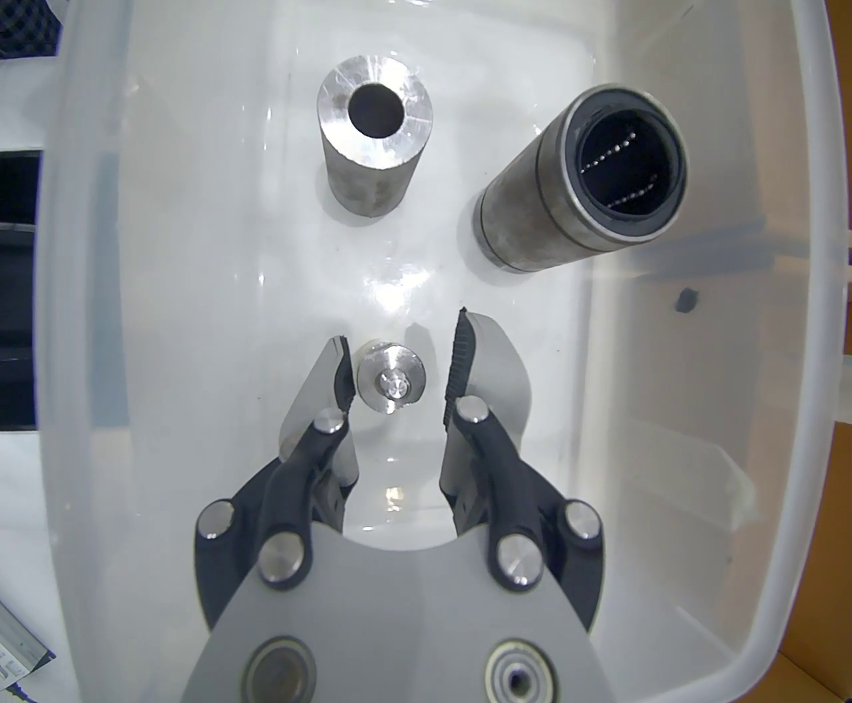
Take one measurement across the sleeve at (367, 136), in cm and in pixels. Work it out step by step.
Real size ≈ 3.7 cm
Endpoints: (322, 144), (432, 126)
Apparent size = √((432 − 322)² + (144 − 126)²) = 111 px
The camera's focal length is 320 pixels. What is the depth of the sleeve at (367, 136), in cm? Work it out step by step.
Depth = focal length × real size ÷ apparent size = 320 × 3.7 ÷ 111 = 10.7 cm
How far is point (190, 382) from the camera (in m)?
0.145
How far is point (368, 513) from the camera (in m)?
0.165
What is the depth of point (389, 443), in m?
0.164
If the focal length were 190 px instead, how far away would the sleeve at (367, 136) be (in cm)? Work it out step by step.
Depth = focal length × real size ÷ apparent size = 190 × 3.7 ÷ 111 = 6.3 cm
